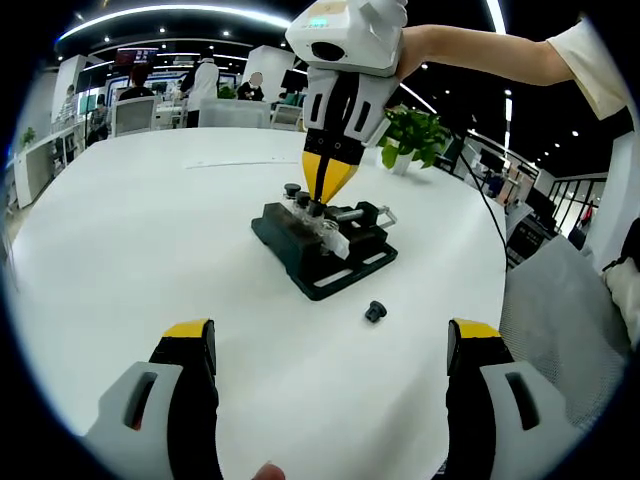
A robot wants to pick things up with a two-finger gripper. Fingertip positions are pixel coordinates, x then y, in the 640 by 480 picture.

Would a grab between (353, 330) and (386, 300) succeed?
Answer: Yes

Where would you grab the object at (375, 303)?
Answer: [[369, 300], [376, 329]]

